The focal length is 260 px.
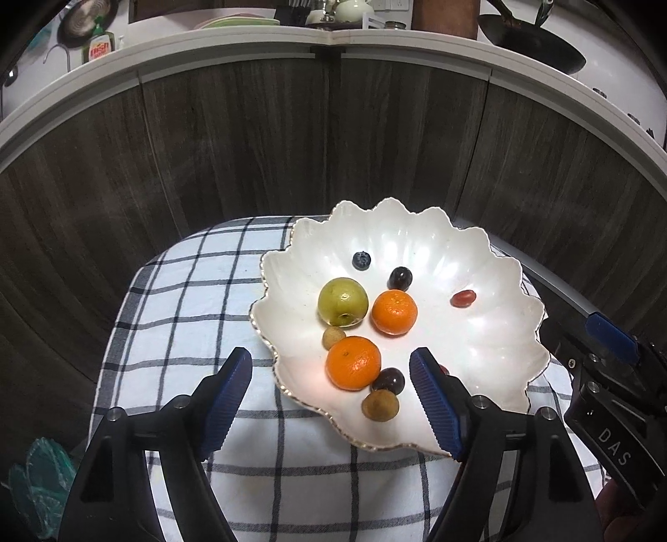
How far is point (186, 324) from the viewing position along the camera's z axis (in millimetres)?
254

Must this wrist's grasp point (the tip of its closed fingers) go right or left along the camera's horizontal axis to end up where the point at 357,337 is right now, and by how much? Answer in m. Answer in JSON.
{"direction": "right", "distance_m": 0.023}

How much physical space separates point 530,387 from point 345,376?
214 millimetres

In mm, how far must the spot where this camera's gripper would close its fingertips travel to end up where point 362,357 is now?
74

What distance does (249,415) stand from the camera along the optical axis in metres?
0.198

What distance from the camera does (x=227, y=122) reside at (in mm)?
399

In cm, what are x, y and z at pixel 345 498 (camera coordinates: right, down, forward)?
(1.3, 17.1, 15.2)

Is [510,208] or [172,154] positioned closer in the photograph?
[172,154]

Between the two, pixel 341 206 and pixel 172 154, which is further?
pixel 172 154

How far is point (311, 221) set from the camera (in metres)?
0.278

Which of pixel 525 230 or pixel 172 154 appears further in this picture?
pixel 525 230

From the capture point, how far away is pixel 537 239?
1.302ft

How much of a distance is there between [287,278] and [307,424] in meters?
0.140

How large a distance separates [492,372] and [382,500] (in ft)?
0.511

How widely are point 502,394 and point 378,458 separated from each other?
4.72 inches

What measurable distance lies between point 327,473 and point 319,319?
0.497 ft

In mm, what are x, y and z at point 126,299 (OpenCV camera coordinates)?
(-269, 21, 261)

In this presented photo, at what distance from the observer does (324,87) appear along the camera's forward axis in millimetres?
510

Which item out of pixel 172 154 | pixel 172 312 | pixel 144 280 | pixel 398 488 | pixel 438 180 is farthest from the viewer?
pixel 438 180

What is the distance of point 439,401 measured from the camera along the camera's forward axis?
78 millimetres

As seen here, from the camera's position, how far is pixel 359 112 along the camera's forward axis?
1.683 ft

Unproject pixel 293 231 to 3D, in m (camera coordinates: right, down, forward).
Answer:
(-0.038, -0.055, 0.264)

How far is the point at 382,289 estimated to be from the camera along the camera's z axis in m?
0.296

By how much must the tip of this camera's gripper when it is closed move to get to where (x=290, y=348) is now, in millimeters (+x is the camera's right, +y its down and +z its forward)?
(-33, 20, 81)

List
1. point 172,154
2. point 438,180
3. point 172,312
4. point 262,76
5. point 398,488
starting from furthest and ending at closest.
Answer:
point 438,180
point 262,76
point 172,154
point 172,312
point 398,488

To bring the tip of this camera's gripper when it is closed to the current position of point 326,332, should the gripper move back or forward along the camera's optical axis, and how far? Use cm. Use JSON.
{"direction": "forward", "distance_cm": 10.3}

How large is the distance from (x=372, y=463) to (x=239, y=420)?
0.395 ft
